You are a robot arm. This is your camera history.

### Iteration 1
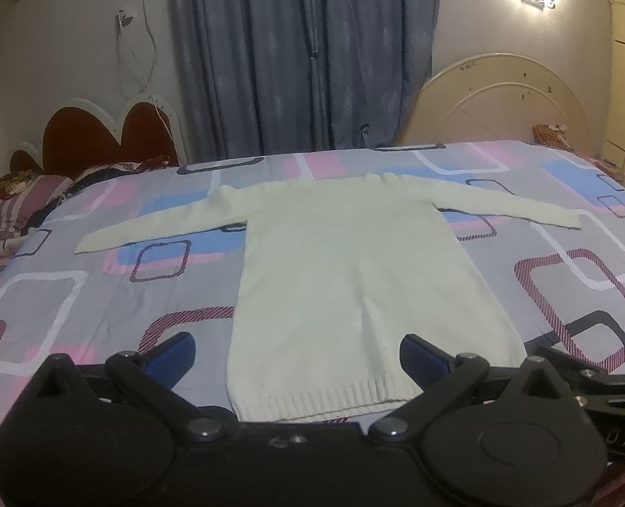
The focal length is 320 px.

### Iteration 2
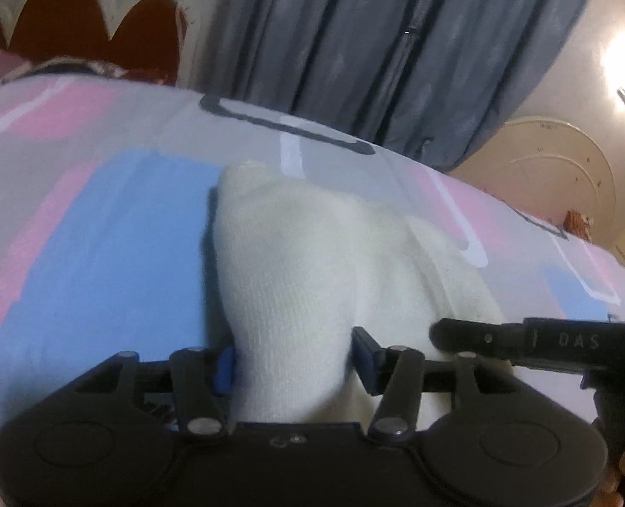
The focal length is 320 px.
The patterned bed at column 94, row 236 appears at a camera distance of 17 centimetres.
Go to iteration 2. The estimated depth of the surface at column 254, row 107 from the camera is 41 centimetres.
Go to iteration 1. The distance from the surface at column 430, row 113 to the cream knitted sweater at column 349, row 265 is 154 centimetres.
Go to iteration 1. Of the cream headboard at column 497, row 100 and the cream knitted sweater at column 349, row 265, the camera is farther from the cream headboard.
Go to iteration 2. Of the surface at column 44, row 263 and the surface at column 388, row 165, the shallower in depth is the surface at column 44, row 263.
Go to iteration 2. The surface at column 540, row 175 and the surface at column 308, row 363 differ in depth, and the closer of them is the surface at column 308, row 363.
